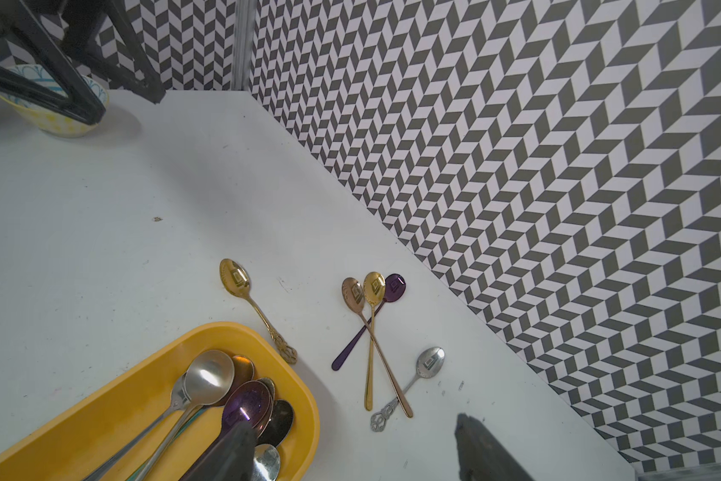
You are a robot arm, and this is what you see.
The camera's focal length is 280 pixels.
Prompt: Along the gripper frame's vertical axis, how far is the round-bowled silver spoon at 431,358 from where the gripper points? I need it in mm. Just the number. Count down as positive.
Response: 244

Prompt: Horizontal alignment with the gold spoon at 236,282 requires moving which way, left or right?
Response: left

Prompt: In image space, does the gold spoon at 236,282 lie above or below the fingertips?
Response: above

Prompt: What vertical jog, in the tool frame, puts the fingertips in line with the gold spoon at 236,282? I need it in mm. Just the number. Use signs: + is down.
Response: 119

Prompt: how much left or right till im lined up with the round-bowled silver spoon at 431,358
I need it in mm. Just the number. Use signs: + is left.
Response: -151

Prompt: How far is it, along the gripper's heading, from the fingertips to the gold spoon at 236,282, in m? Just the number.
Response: 0.30

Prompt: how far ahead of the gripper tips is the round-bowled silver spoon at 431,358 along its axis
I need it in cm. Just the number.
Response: 29

